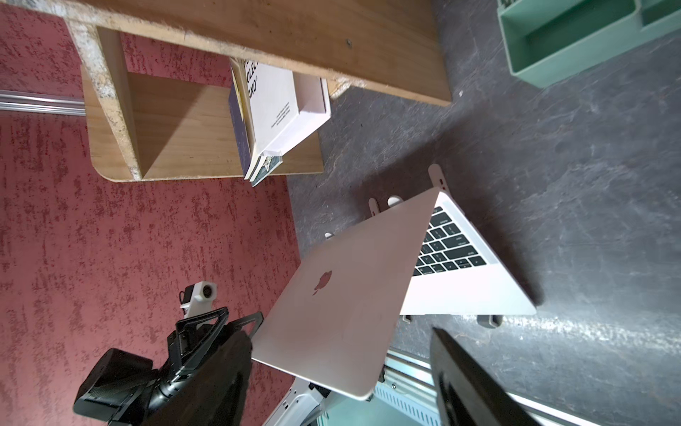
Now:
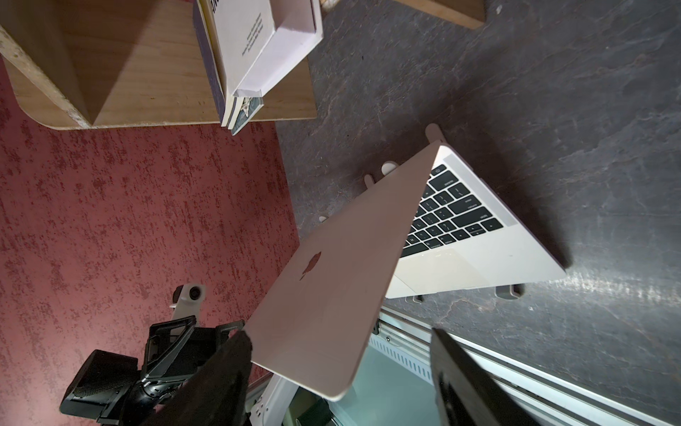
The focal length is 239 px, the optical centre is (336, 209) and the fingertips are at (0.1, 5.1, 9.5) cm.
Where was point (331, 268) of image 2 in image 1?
[343, 286]
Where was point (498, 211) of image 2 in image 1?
[482, 248]
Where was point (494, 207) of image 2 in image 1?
[479, 246]
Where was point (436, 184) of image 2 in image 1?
[433, 221]
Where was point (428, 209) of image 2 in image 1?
[425, 241]
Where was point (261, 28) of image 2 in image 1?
[288, 112]
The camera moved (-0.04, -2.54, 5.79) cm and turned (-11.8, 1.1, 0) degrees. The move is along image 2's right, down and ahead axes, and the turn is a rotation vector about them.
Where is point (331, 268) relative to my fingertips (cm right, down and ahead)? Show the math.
In image 1: (343, 286)
Lens distortion: small
Without the rotation = (343, 286) rotated by (11.8, -1.1, 0) degrees = (338, 234)
Shift in y = 234 - 268 = -34 px
Pixels from centre = 234 - 209 = 25 px
Depth = (focal length * move down - pixels from centre * move ahead) / shift = (239 * (-2.54) - 25 * 5.79) / (-34) = (-607.06 - 144.75) / (-34) = -751.81 / (-34) = 22.1 cm
Right of the camera ≈ -0.5 cm
Down from the camera ≈ 5.1 cm
From the fingertips = (right, down, depth) - fingertips = (-0.5, 5.1, 22.1) - (0.1, 5.1, 9.5) = (-0.6, 0.0, 12.6) cm
Between the fingers? no
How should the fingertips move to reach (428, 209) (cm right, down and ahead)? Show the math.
In image 1: (425, 241)
Lens distortion: small
Without the rotation = (425, 241) rotated by (11.8, -1.1, 0) degrees = (419, 192)
Shift in y = 192 - 209 = -17 px
Pixels from centre = 192 - 209 = -17 px
Depth = (focal length * move down - pixels from centre * move ahead) / shift = (239 * (-2.54) - (-17) * 5.79) / (-17) = (-607.06 - (-98.43)) / (-17) = -508.63 / (-17) = 29.9 cm
Right of the camera = (x - centre x) * depth / focal length = (428 - 336) * 29.9 / 239 = 11.5 cm
Down from the camera = (y - centre y) * depth / focal length = (209 - 209) * 29.9 / 239 = 0.0 cm
From the fingertips = (right, down, depth) - fingertips = (11.5, 0.0, 29.9) - (0.1, 5.1, 9.5) = (11.4, -5.1, 20.4) cm
Between the fingers? no
